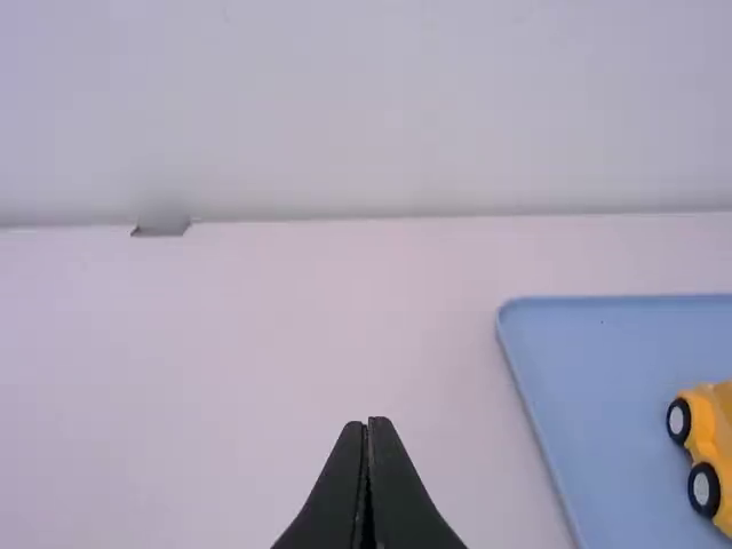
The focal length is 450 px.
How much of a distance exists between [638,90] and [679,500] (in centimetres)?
43.1

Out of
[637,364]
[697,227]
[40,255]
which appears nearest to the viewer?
[637,364]

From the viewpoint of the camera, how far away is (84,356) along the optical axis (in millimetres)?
360

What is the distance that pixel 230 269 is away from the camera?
1.513 ft

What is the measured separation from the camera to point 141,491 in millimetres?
269

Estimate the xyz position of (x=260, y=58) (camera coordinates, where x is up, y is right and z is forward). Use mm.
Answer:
(237, -115, 479)

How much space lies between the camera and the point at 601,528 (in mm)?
250

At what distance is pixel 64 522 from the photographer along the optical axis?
0.26m

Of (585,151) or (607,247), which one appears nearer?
(607,247)

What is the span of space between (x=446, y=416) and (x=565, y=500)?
0.09m

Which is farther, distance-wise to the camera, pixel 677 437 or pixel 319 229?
pixel 319 229

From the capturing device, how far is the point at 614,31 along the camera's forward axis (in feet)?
1.52

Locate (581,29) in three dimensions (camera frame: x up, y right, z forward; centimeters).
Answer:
(26.1, 22.3, 46.1)

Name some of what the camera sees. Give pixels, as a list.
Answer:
- yellow car (717, 432)

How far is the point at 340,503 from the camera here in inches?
2.38

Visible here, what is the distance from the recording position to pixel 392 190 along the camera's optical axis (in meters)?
0.57

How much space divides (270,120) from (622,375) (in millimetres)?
438

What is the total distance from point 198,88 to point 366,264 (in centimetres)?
27.3
